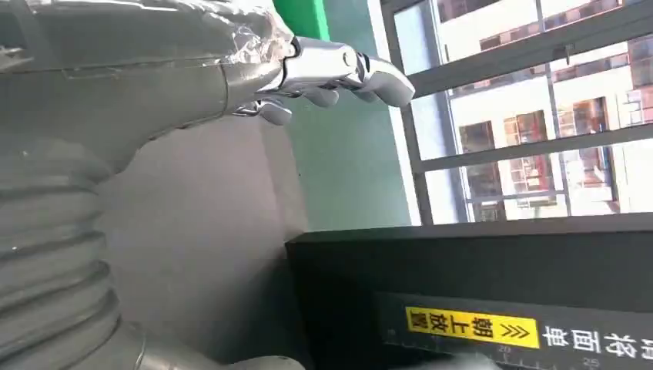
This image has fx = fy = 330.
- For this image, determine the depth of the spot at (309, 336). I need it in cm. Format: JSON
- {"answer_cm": 36.1}
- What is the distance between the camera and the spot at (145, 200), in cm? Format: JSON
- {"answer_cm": 24.1}
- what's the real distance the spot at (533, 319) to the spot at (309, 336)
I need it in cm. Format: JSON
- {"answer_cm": 22.3}
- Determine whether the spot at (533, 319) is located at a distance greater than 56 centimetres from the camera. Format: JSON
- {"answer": false}
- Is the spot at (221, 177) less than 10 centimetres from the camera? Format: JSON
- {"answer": false}
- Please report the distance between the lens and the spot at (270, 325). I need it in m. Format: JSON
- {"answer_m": 0.327}
